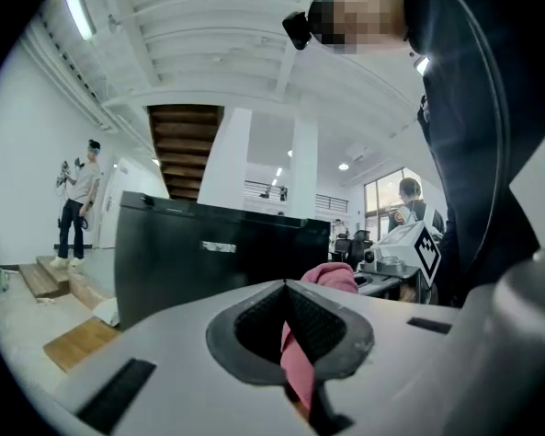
Relative to the camera, the spot at pixel (187, 166) sits at a depth of 2.33 m.
In camera coordinates, the spot at pixel (160, 154) has a depth of 2.07 m.
The vector from the spot at pixel (218, 309) to the spot at pixel (347, 135) has a length of 2.23 m.
In this image, the depth of the spot at pixel (347, 135) is roughly 1.61 m.
The camera sees the spot at pixel (221, 164) at a depth of 1.53 m.
Comparing how far the spot at pixel (323, 120) and the spot at pixel (195, 179) are from the camera, the farther is the spot at pixel (195, 179).
